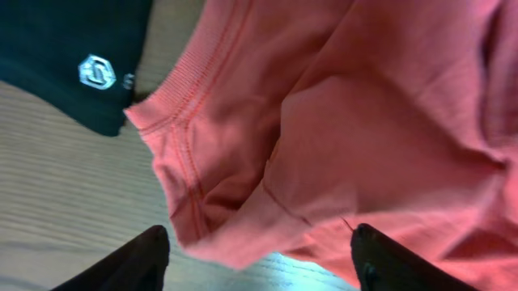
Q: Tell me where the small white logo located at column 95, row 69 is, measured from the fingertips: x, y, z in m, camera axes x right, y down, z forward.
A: (-0.088, -0.075, 0.045)
